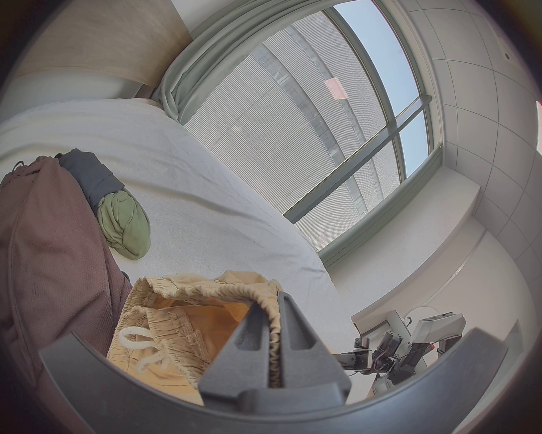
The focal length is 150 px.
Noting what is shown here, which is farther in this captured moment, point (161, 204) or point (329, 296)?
point (329, 296)

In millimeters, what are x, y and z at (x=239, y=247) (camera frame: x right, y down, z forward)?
(-105, 101, 484)

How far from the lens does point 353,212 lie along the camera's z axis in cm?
170.0

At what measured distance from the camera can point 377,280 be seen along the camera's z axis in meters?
1.51

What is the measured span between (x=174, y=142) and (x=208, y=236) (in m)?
0.53

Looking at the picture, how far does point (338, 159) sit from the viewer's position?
1373 mm

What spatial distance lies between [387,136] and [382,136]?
0.05 metres

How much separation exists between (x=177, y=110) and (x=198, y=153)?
15.82 inches

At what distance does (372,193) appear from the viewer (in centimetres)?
159.7

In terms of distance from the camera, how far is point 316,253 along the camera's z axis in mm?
1489

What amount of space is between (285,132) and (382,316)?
2.66 m

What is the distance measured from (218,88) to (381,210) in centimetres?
215.3

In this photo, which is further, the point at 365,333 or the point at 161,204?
the point at 365,333

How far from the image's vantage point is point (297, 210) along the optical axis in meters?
1.52

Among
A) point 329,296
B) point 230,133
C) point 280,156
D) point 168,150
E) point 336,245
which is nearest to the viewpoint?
point 168,150

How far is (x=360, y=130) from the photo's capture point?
4.016 ft

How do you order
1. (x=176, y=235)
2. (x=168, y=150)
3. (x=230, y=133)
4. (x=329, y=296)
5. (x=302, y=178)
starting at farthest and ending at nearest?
(x=302, y=178) > (x=230, y=133) > (x=329, y=296) > (x=168, y=150) > (x=176, y=235)

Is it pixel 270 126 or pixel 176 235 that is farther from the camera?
pixel 270 126

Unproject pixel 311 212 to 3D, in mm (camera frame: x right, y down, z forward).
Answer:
(439, -52, 1546)

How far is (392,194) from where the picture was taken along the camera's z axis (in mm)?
1560

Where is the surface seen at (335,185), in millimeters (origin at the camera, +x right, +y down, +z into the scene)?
(652, -318, 1385)

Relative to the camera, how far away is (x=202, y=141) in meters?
1.01

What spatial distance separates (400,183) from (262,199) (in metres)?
2.00
